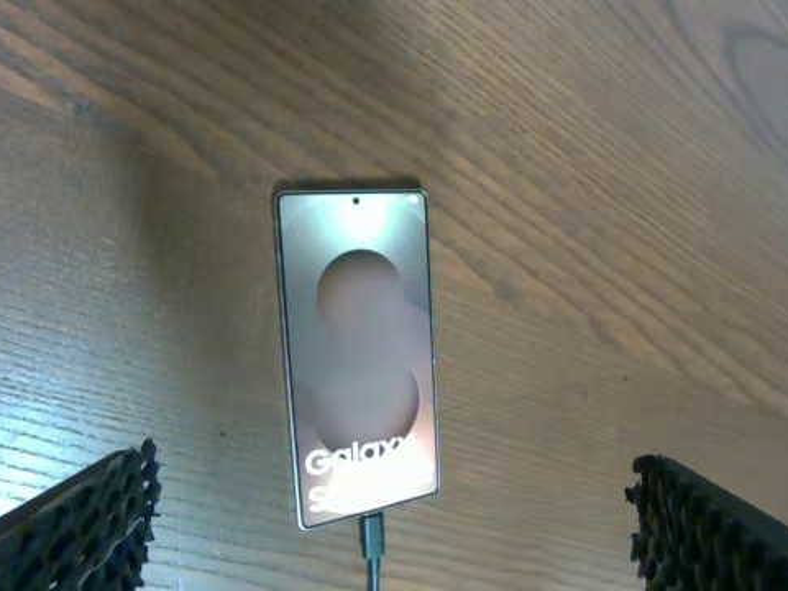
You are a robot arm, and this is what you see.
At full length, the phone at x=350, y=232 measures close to 0.160 metres.
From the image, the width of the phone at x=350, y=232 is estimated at 0.077 metres.
